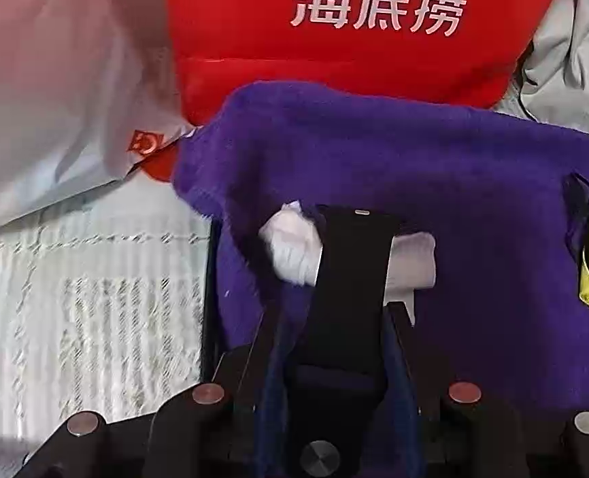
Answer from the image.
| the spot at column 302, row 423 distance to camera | 10.1cm. |
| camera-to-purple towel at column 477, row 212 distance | 23.6cm. |
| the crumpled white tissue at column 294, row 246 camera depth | 19.4cm. |
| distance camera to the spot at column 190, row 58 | 21.6cm. |
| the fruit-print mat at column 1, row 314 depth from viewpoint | 18.3cm. |
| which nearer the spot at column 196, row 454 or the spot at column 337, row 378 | The spot at column 196, row 454. |
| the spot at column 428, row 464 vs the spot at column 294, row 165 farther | The spot at column 294, row 165. |
